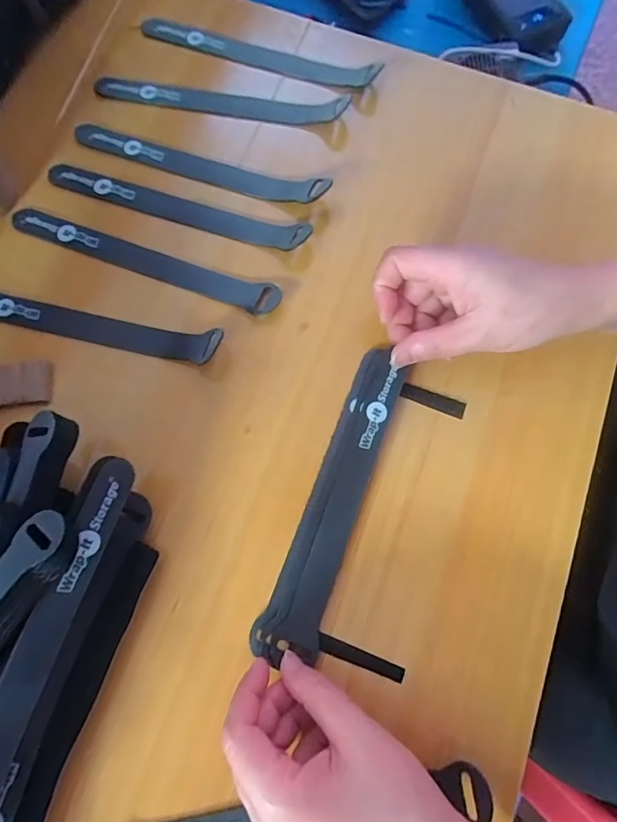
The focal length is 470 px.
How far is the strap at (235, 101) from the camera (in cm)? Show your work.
Edges: (94, 91), (344, 111)
True size ≈ 19.3 cm
Apparent size = √((344 - 94)² + (111 - 91)²) = 251 px
Depth = focal length · true size / apparent size = 470 · 19.3 / 251 = 36.1 cm
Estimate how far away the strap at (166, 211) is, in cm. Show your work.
Edges: (47, 178), (306, 240)
True size ≈ 19.4 cm
Apparent size = √((306 - 47)² + (240 - 178)²) = 266 px
Depth = focal length · true size / apparent size = 470 · 19.4 / 266 = 34.3 cm
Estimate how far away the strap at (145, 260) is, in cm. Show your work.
Edges: (12, 220), (279, 304)
True size ≈ 20.0 cm
Apparent size = √((279 - 12)² + (304 - 220)²) = 280 px
Depth = focal length · true size / apparent size = 470 · 20.0 / 280 = 33.6 cm
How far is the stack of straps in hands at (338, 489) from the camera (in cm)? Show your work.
Edges: (379, 348), (275, 668)
True size ≈ 20.6 cm
Apparent size = √((379 - 275)² + (668 - 348)²) = 336 px
Depth = focal length · true size / apparent size = 470 · 20.6 / 336 = 28.8 cm
